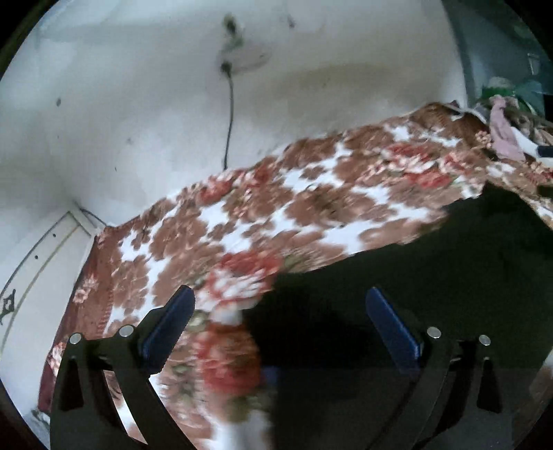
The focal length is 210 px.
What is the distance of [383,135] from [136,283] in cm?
92.7

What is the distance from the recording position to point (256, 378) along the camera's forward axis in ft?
0.72

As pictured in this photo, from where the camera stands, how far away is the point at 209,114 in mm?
646

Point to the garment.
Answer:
(415, 277)

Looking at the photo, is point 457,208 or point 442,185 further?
point 442,185

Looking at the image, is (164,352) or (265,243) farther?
(265,243)

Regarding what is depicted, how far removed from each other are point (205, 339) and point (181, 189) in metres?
0.63

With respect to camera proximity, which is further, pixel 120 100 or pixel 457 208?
pixel 120 100

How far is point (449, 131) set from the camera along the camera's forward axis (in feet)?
2.05

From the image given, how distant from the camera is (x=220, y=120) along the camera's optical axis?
0.67 meters

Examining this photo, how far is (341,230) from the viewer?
423mm

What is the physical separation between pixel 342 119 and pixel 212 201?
57.7 centimetres

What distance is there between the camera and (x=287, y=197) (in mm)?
584

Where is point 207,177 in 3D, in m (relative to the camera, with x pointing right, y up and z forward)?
(-0.277, 0.191, 0.761)

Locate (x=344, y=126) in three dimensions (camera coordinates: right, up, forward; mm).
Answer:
(254, 398, 742)

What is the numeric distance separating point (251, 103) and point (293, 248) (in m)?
0.55

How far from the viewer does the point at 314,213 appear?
1.642 feet

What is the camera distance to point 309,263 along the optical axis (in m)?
0.37
